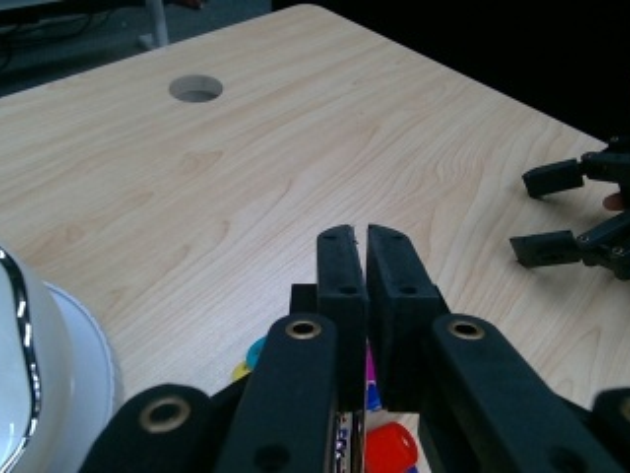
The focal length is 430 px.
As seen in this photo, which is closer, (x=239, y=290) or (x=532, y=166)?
(x=239, y=290)

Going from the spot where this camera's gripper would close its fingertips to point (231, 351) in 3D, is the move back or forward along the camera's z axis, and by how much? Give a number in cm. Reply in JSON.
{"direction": "forward", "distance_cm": 12.2}

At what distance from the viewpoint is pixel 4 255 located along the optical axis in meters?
0.155

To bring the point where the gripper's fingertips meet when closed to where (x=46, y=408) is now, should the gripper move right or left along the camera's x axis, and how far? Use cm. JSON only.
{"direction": "left", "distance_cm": 10.0}

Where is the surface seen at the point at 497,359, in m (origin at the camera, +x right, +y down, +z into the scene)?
(0.027, 0.019, 0.064)

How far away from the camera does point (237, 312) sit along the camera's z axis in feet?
0.827

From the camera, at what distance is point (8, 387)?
0.137m

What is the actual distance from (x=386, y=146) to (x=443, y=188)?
6.4 centimetres

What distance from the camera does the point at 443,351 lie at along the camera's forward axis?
6.7 centimetres

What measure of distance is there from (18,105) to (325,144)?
260 millimetres

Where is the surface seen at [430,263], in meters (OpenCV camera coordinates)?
(0.079, 0.018, 0.293)

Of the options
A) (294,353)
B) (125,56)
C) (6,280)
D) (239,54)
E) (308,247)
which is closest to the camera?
(294,353)

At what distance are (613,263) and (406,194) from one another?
145 millimetres

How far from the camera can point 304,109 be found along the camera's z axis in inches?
15.74

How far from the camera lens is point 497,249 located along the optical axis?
1.013ft

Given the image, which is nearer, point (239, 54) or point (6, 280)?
point (6, 280)

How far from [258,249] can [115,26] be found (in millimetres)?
1932

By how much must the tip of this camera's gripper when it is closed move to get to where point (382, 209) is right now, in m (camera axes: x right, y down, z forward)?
(0.041, -0.028, 0.209)

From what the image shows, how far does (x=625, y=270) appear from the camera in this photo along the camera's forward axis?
0.242 metres

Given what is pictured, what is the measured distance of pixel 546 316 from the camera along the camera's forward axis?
275 millimetres

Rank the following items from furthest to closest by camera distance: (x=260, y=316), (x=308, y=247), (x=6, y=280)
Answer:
(x=308, y=247) > (x=260, y=316) > (x=6, y=280)

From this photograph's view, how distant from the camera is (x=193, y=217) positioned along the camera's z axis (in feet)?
0.973

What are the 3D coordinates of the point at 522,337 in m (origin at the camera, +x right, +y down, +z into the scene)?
(0.128, 0.063, 0.262)

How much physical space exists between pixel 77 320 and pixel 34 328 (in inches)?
3.43

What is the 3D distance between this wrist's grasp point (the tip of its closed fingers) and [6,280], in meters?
0.124

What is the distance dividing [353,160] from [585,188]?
20.4 centimetres

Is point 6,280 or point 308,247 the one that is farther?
point 308,247
